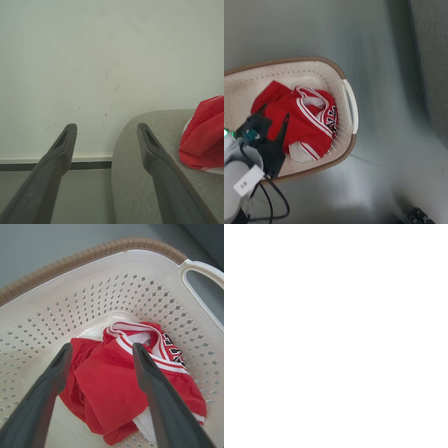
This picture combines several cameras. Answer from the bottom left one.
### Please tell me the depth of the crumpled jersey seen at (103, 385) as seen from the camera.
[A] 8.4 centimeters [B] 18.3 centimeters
[B]

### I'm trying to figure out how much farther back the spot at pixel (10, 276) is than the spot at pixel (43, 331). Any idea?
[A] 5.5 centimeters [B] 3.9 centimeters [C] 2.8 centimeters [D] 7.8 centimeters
[A]

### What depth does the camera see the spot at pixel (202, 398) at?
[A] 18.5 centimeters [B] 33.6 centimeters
[A]

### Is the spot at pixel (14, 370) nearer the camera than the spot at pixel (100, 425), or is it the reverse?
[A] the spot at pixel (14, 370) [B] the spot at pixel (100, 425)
[B]

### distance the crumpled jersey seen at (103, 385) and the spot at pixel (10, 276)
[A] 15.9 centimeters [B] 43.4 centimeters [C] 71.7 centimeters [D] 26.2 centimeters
[D]

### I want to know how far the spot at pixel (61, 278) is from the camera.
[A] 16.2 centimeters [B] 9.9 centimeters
[A]

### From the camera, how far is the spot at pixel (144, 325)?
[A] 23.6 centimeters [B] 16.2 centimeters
[A]

